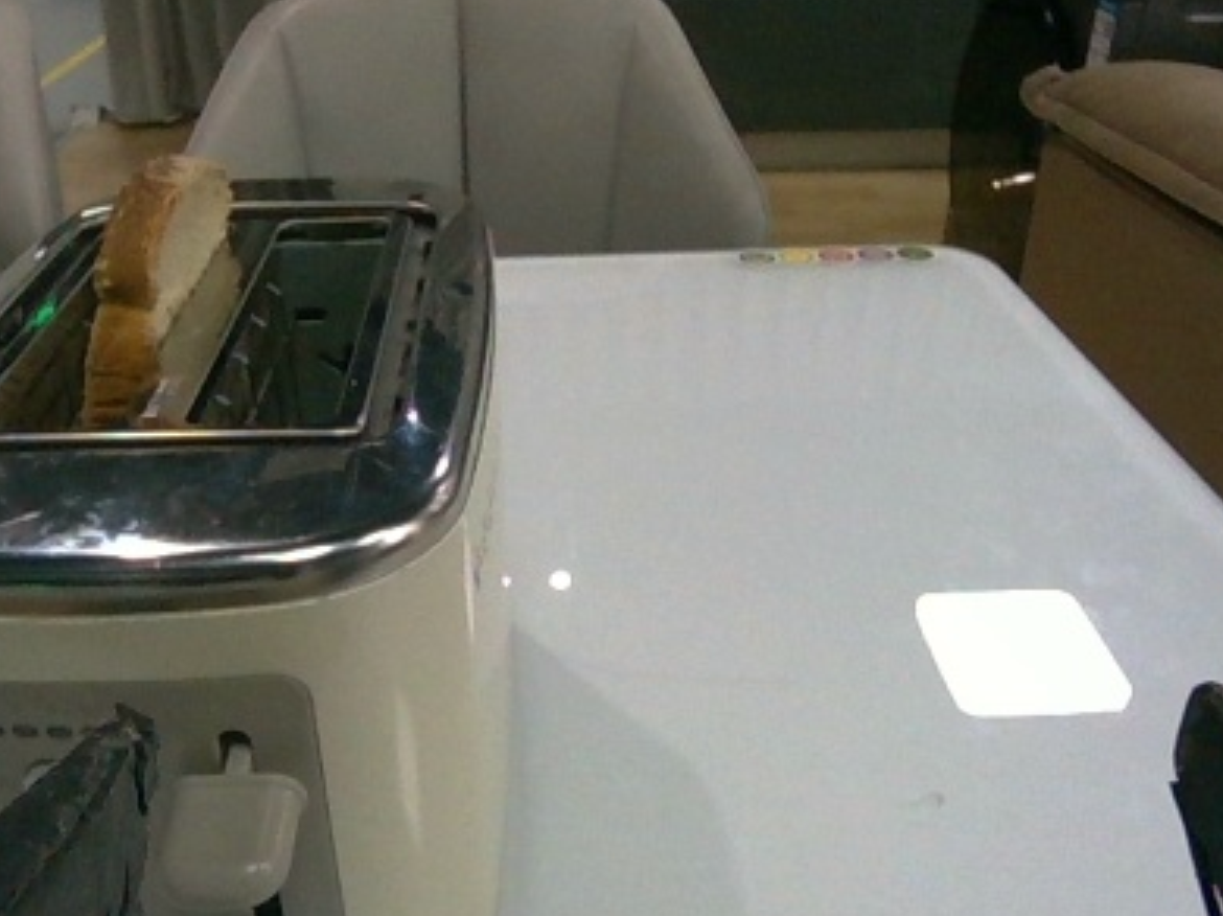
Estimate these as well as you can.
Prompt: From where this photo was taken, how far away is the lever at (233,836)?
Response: about 25.0 centimeters

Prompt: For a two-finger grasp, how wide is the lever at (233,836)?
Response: about 2.6 centimeters

